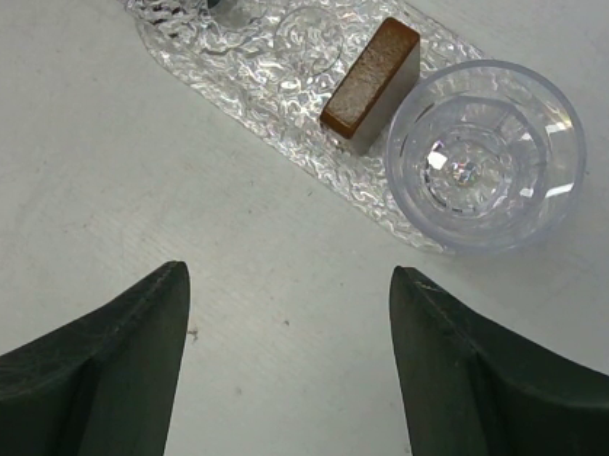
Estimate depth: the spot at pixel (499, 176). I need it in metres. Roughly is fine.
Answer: It's 0.30 metres away.
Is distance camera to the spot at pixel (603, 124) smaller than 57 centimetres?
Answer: Yes.
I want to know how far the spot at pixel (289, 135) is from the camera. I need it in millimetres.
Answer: Around 352 millimetres.
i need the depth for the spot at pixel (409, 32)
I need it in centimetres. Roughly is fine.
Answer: The camera is 26 centimetres from the spot at pixel (409, 32).
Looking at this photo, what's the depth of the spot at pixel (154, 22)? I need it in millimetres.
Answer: 365 millimetres.
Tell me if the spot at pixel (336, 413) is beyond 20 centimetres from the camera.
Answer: Yes.
